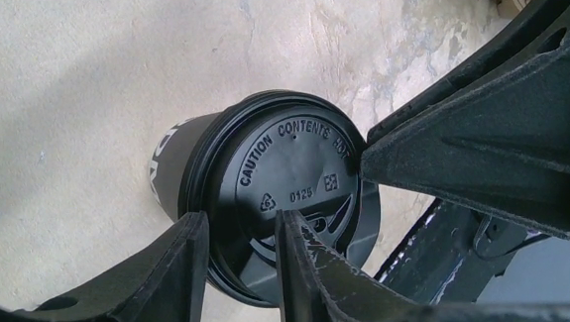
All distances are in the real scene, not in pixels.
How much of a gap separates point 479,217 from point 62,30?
0.38 m

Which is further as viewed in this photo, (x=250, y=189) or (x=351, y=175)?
(x=351, y=175)

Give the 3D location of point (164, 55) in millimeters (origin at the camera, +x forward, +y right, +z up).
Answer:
(248, -72, 62)

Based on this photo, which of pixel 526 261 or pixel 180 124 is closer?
pixel 180 124

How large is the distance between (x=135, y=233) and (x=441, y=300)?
0.945ft

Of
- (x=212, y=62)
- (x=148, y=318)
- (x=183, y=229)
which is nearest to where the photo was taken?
(x=148, y=318)

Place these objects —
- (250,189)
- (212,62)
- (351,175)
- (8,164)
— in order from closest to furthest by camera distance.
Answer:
(250,189) → (351,175) → (8,164) → (212,62)

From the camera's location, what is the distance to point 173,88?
25.4 cm

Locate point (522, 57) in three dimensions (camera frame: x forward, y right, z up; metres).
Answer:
(0.135, 0.074, 0.032)

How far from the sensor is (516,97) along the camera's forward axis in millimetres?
141

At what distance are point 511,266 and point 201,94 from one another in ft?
1.24

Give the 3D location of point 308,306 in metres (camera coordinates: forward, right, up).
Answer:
(0.078, 0.004, -0.026)

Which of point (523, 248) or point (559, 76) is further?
point (523, 248)

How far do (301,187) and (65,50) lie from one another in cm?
15.1

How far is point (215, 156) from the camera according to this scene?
152 millimetres

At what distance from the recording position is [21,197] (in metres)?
0.22

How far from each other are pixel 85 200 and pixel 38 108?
0.183 feet

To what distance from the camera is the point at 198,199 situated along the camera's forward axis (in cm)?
15.1

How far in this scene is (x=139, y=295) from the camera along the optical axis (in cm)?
7.5

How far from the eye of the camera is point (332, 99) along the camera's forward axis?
0.32 m

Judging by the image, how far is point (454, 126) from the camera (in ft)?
0.50

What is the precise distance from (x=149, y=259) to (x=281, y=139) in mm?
76

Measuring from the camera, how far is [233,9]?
0.27m
